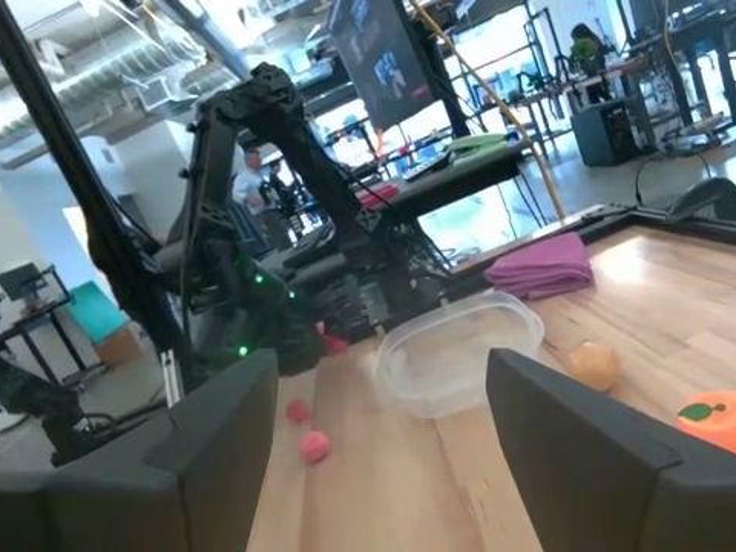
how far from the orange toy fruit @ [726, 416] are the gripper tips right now Approx. 28.0 centimeters.
